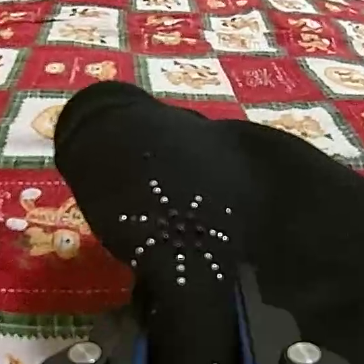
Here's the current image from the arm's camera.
<question>I'd like the distance from the camera to the spot at (361, 63).</question>
<answer>43.6 centimeters</answer>
<question>How far is the spot at (171, 165) to the spot at (5, 17)?</question>
<answer>41.1 centimeters</answer>
<question>Depth reading at the spot at (171, 165)?</question>
<answer>12.7 centimeters</answer>
<question>Please estimate how far the spot at (194, 145) lies from the spot at (287, 280).</question>
<answer>5.5 centimeters</answer>
<question>How far does the spot at (5, 17) lie from the point of view of this shot?</question>
<answer>42.9 centimeters</answer>
<question>how far is it the spot at (200, 287) to the spot at (150, 255)</question>
<answer>1.5 centimeters</answer>
